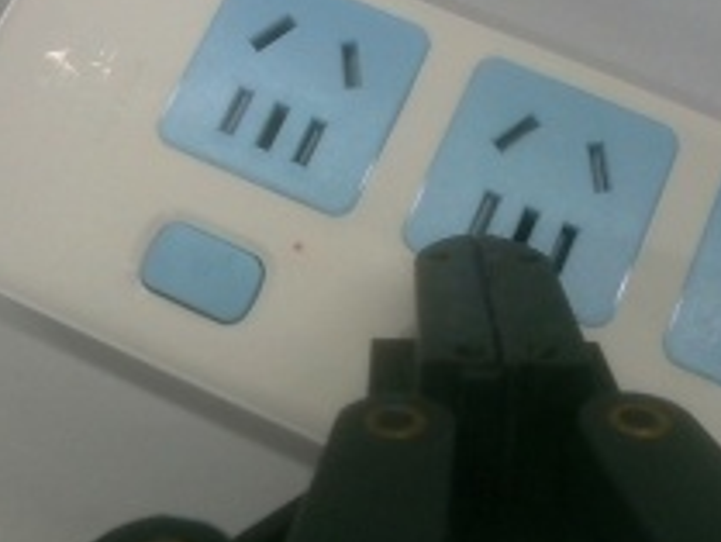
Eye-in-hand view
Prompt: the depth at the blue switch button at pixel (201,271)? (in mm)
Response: 114

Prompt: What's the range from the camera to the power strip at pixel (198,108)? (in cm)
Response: 11.8

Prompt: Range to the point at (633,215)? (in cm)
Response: 11.0

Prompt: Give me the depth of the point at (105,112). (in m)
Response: 0.119

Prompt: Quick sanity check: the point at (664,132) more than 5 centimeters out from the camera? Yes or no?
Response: yes

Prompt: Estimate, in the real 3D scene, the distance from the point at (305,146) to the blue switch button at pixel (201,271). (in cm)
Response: 2.4

